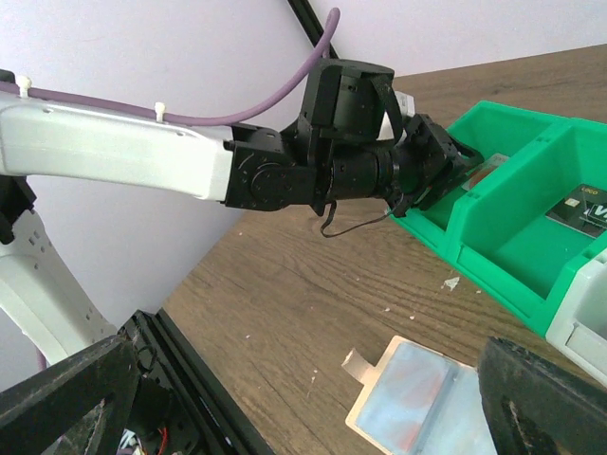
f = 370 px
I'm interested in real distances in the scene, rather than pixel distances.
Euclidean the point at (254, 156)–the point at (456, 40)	0.585 metres
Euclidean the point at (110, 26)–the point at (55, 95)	0.477 metres
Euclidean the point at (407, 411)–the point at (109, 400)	0.318 metres
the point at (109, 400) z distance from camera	0.083 metres
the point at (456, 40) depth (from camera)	0.684 metres
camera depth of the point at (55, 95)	0.275 metres
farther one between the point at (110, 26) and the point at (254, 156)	the point at (110, 26)
